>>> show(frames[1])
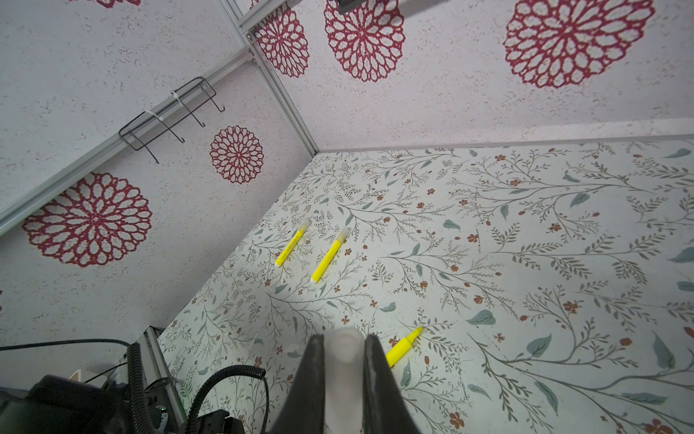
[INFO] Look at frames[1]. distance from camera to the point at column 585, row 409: 23.3 centimetres.
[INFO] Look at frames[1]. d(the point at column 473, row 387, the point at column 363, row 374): 29.1 centimetres.
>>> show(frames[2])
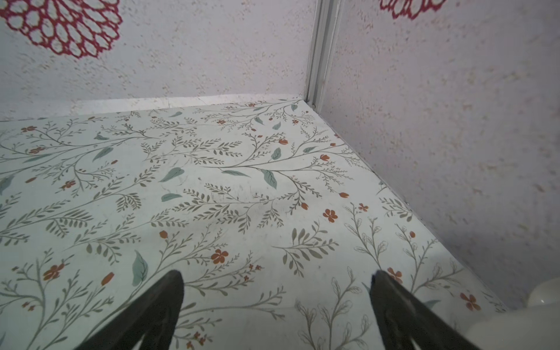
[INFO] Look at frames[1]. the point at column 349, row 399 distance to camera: 6.6 centimetres.
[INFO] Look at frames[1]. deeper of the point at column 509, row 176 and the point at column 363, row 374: The point at column 509, row 176.
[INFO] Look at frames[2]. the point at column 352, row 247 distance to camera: 20.2 centimetres.
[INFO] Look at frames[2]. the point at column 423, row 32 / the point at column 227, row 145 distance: 30.9 centimetres.
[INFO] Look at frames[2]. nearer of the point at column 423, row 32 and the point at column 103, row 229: The point at column 103, row 229.
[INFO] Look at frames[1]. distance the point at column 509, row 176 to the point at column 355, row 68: 43.8 centimetres.
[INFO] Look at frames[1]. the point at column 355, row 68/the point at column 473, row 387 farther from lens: The point at column 355, row 68.
